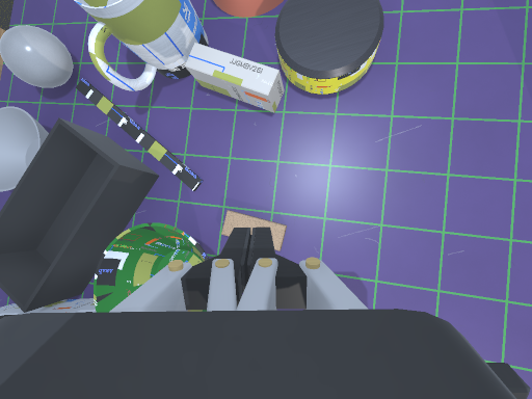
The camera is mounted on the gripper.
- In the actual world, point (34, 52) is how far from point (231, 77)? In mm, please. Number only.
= 194
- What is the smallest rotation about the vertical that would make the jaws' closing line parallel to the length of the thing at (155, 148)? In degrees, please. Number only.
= 41
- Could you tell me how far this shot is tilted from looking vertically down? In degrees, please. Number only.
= 12
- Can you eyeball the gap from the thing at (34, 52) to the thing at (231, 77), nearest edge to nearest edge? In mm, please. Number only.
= 141
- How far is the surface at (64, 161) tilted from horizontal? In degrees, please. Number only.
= 90
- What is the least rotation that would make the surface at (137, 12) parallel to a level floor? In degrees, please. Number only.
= 90
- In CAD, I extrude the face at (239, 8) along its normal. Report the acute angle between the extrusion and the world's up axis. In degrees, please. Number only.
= 90
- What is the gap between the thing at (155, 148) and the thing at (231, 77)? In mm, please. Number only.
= 71
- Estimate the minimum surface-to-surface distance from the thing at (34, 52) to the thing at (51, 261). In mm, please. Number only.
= 70
